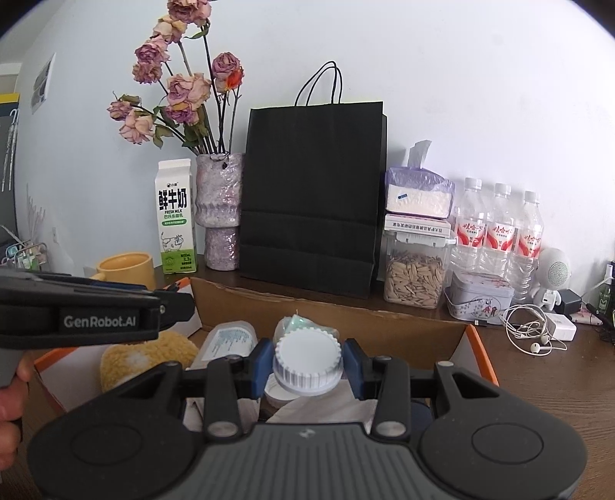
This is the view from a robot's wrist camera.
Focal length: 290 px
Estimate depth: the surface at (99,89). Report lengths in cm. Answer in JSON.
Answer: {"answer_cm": 69.5}
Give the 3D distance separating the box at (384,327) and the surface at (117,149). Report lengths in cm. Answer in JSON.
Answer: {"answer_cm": 98.3}
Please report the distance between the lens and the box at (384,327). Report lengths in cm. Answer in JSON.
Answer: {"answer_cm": 27.6}
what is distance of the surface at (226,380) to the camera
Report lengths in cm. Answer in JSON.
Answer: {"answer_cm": 7.8}
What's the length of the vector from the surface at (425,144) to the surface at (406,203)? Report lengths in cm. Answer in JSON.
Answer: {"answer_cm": 9.5}
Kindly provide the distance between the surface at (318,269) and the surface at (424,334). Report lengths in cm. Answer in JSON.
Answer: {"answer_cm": 25.9}
